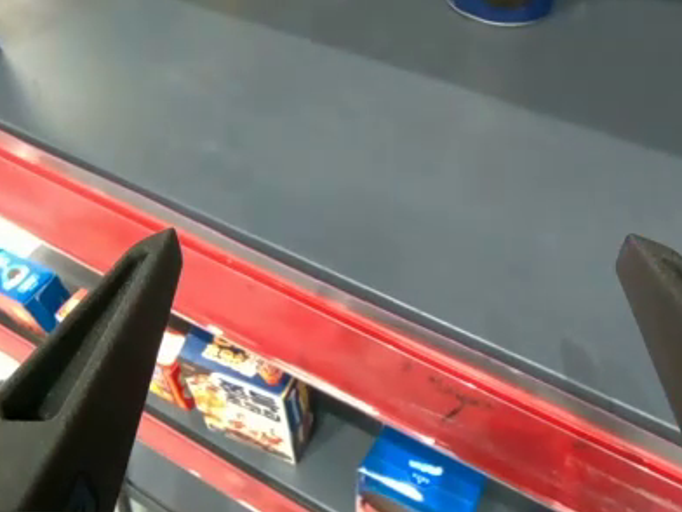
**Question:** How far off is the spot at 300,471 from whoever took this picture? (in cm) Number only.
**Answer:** 45.0

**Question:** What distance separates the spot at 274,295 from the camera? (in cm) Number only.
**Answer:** 22.6

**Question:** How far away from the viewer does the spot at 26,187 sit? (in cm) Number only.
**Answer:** 26.9

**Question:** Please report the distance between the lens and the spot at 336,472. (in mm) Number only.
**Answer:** 442

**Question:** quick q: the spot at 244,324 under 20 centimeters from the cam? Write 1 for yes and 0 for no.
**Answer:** 0

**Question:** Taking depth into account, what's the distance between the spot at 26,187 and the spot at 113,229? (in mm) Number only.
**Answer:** 52

